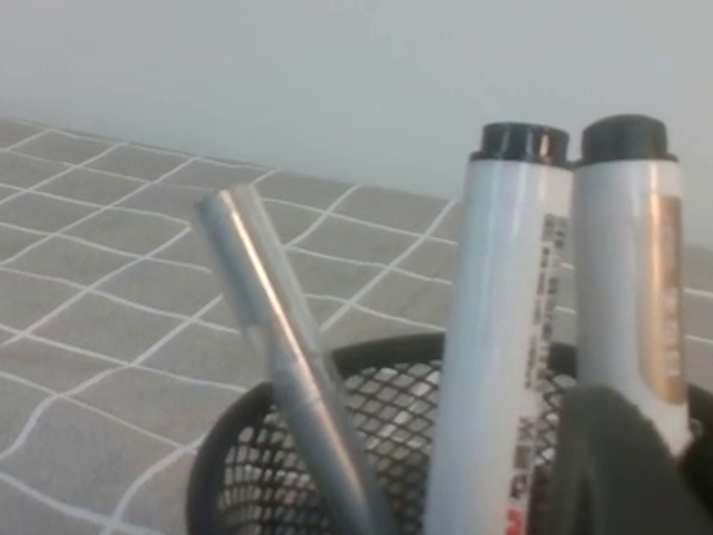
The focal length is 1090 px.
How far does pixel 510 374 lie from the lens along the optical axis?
16.0cm

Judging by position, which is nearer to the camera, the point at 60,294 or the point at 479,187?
the point at 479,187

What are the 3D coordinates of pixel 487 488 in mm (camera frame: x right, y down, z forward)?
(18, 32, 158)

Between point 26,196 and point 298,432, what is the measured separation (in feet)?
1.257

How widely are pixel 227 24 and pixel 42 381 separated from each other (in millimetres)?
245

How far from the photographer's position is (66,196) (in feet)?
1.735

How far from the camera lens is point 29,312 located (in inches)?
16.49

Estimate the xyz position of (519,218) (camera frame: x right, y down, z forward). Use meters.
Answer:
(0.024, -0.007, 0.161)

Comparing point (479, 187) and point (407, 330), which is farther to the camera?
point (407, 330)

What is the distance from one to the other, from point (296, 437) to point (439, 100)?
0.362m

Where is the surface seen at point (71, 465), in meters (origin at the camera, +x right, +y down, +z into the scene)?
(-0.087, 0.060, 0.329)

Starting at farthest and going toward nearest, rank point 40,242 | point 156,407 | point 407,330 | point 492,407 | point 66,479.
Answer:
point 40,242 > point 407,330 > point 156,407 > point 66,479 > point 492,407

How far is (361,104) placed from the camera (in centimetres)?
53.9

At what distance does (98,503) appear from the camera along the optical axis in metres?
0.313

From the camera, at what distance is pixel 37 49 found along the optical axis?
601 mm

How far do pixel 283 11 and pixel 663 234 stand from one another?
0.395 m

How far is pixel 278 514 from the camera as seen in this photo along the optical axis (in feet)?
0.620

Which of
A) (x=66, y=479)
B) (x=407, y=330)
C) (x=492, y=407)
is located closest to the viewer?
(x=492, y=407)

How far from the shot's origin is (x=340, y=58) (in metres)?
0.534

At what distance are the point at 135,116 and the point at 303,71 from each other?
0.108 metres

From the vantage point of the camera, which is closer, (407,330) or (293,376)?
(293,376)

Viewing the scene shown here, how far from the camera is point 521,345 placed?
16.0 cm

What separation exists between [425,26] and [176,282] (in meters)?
0.171
